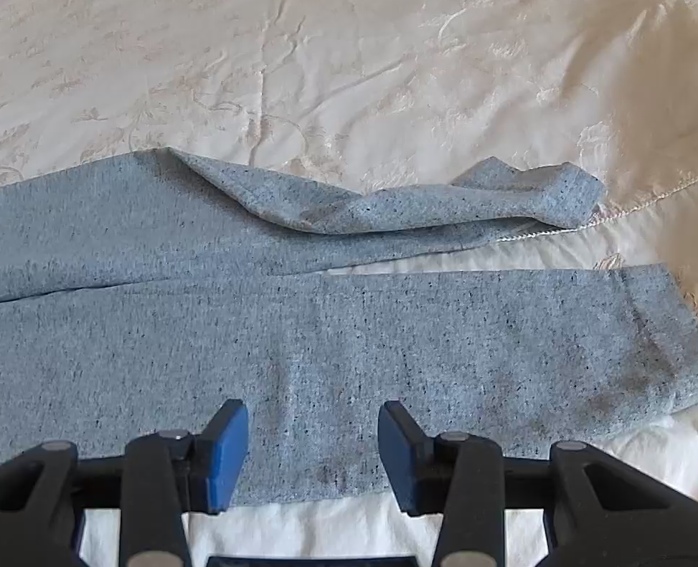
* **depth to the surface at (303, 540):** 29.9 centimeters
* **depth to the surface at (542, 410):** 33.0 centimeters
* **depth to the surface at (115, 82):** 66.2 centimeters
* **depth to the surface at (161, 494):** 6.9 centimeters
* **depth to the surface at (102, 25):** 82.1 centimeters
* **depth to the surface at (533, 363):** 35.8 centimeters
